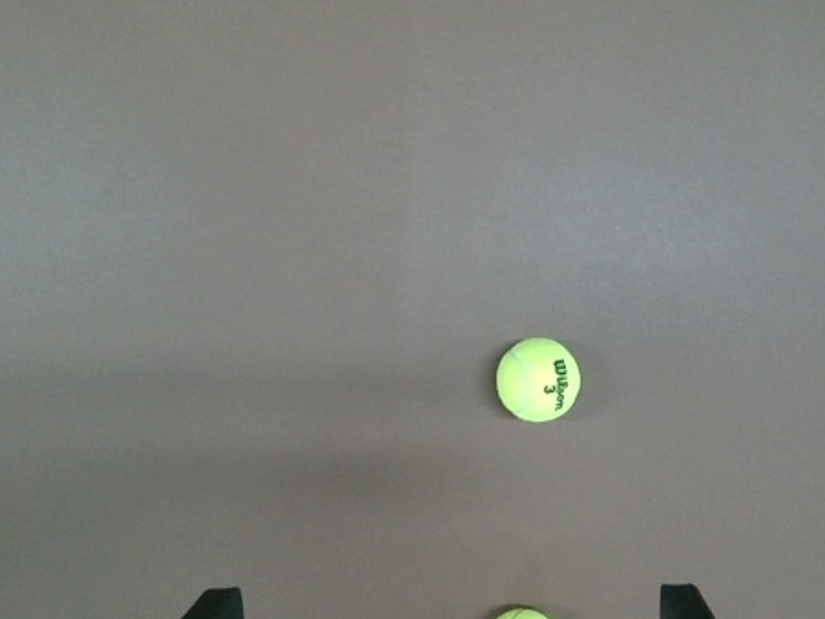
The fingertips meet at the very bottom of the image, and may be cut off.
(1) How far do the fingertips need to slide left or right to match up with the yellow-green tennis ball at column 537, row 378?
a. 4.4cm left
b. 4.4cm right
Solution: b
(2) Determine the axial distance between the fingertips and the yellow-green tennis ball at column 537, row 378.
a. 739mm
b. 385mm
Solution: b
